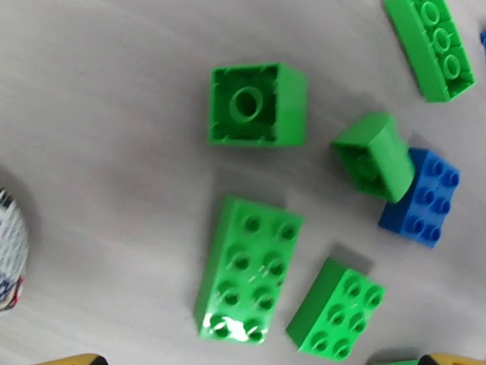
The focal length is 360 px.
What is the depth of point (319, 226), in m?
0.18
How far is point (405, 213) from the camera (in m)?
0.17
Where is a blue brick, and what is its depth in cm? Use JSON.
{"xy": [420, 197], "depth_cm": 17.1}
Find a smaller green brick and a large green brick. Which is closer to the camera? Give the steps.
Smaller green brick: at (335, 309), depth ≈ 16.7 cm
Large green brick: at (248, 270), depth ≈ 14.6 cm
Comparison: 14.6 < 16.7
Closer to the camera: large green brick
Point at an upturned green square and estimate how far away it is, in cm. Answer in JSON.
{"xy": [256, 105], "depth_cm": 14.0}
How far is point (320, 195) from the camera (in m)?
0.17
